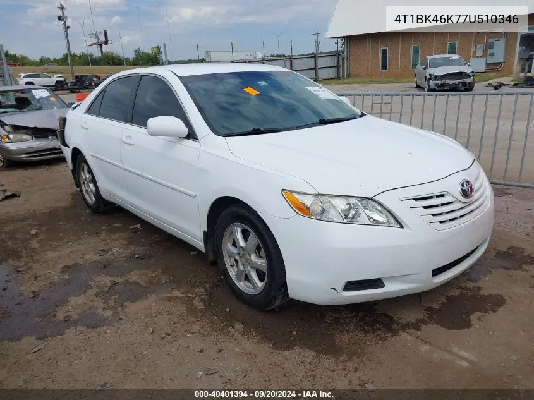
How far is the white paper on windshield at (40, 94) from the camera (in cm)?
958.6
